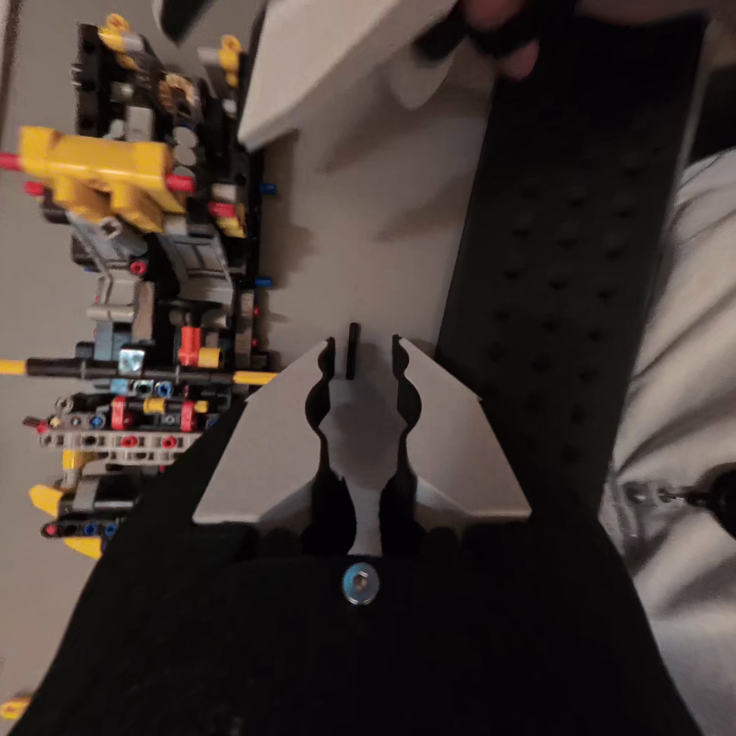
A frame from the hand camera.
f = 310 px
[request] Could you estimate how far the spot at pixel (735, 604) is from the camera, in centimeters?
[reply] 13.0 cm
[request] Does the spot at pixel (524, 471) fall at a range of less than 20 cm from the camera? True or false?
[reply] true
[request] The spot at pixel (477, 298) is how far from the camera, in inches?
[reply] 6.4 in
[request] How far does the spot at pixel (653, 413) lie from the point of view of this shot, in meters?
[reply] 0.165 m
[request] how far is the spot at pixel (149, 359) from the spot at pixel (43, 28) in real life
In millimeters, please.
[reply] 181 mm
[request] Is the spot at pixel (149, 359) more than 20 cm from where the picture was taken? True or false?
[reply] false
